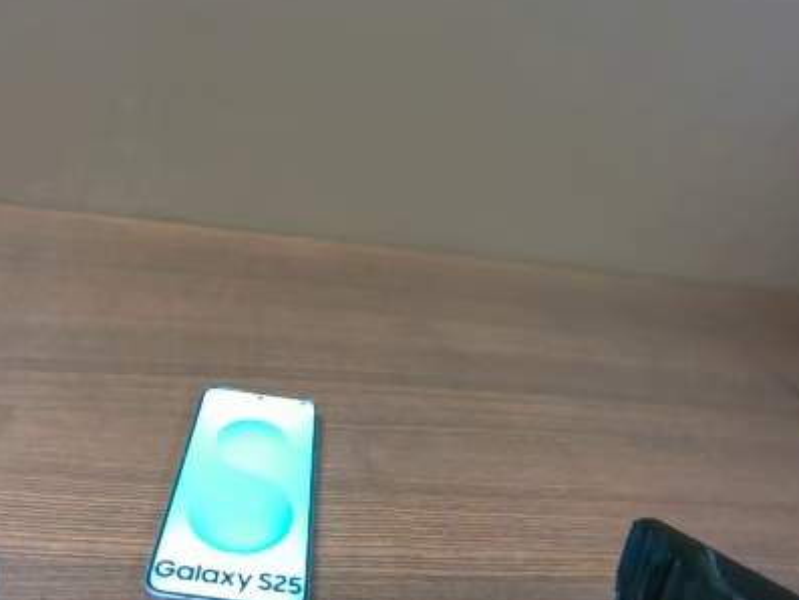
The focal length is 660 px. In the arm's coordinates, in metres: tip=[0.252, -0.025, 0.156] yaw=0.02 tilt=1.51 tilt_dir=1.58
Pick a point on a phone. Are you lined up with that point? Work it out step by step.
Phone: at (230, 554)
Going straight down, the gripper lands: below the image
Error right in the image ≈ -0.010 m
Error up in the image ≈ 0.133 m
Image right, in the arm's axes = (cos(yaw), sin(yaw)) = (cos(0.02), sin(0.02)) = (1.000, 0.020)
Image up, in the arm's axes = (-sin(yaw), cos(yaw)) = (-0.020, 1.000)
Move = error right * image right + error up * image up = -0.010 * (1.000, 0.020) + 0.133 * (-0.020, 1.000) = (-0.013, 0.133) m
Target = tip + move = (0.252, -0.025) + (-0.013, 0.133) = (0.239, 0.108) m
Length of the move = sqrt((-0.013)^2 + 0.133^2) = 0.134 m
Lined up (within 0.02 m)? 0.134 >= 0.02, so no
